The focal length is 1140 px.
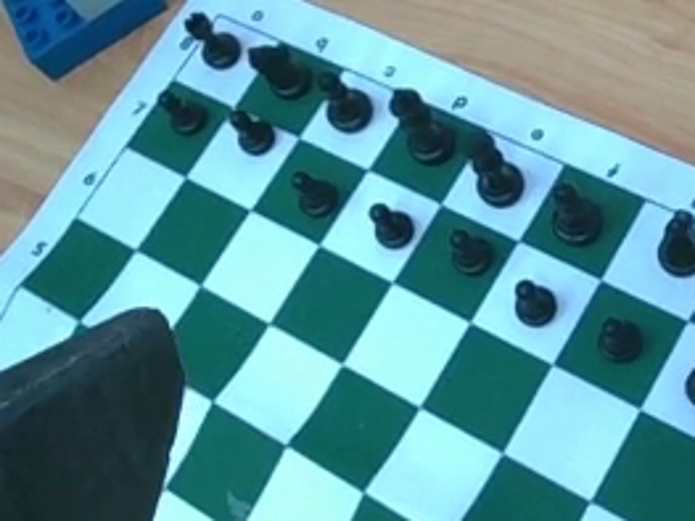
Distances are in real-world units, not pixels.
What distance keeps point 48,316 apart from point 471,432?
0.19 m

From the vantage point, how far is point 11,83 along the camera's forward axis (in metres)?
0.56

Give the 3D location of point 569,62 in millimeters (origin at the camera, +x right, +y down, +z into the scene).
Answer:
(93, -83, 462)

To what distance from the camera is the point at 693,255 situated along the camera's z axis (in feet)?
1.33

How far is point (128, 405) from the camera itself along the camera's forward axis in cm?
13.9

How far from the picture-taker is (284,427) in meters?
0.45

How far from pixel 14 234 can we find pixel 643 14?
11.42 inches

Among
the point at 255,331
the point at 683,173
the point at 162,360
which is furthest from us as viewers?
the point at 255,331

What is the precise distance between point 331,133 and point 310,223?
4.1cm

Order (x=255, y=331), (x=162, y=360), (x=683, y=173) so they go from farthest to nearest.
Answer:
(x=255, y=331)
(x=683, y=173)
(x=162, y=360)

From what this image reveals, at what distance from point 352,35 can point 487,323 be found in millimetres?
152

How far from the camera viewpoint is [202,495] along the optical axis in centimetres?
45.0

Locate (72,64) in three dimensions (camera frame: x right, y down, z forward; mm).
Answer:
(-124, -91, 552)

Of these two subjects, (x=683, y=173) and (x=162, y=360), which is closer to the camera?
(x=162, y=360)

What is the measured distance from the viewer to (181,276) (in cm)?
49.0

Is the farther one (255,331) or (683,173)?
(255,331)

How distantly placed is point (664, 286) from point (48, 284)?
0.26 metres

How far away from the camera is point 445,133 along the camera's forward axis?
462 mm

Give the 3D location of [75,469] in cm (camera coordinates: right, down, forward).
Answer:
(-2.7, 2.1, 12.5)

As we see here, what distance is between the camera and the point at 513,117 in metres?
0.46

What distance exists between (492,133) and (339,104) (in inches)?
2.66

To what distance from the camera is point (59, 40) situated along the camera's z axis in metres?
0.54
